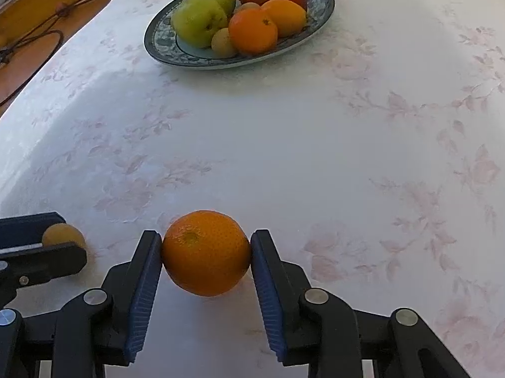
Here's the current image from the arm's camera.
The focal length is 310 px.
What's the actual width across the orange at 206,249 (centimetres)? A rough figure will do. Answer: About 3 centimetres
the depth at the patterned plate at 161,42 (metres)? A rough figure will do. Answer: About 0.27 metres
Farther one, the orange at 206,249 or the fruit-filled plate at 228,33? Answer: The fruit-filled plate
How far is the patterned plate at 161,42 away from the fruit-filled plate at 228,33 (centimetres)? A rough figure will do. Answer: About 9 centimetres
